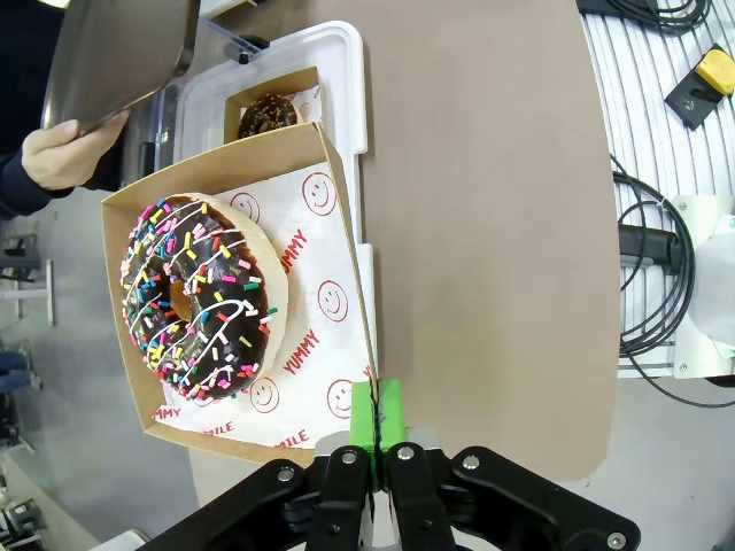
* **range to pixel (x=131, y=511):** 86.5 in
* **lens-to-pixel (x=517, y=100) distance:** 15.2 in
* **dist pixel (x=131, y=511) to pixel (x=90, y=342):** 46.7 in
